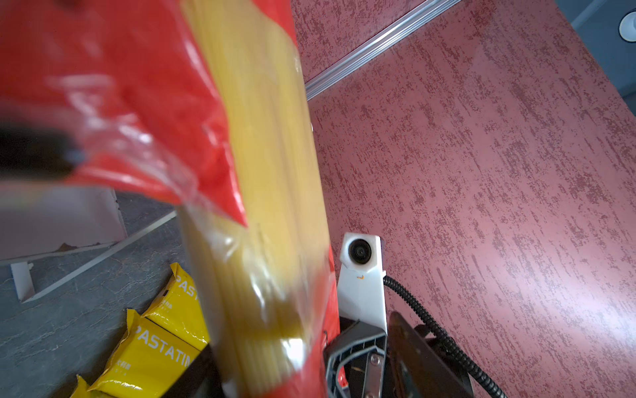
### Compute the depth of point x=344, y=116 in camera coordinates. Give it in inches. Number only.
26.6

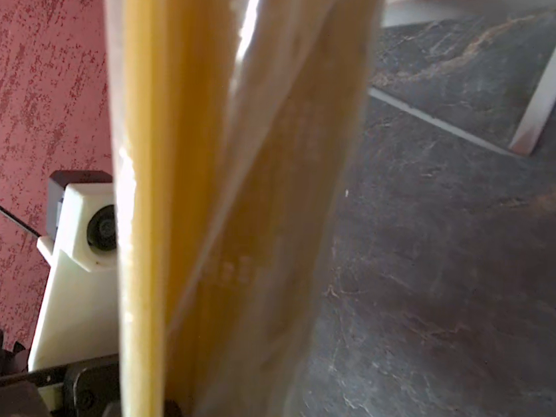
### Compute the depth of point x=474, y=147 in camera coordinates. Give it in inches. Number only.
12.4

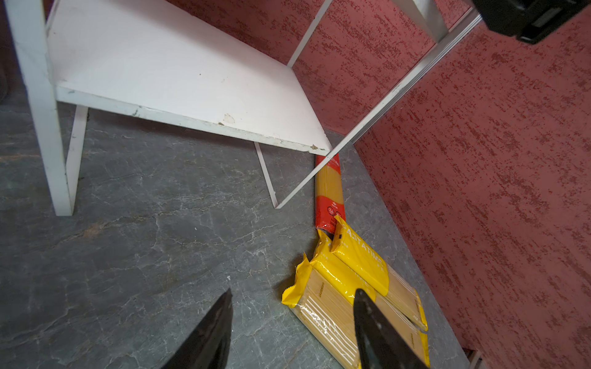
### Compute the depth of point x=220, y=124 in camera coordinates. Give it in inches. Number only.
7.8

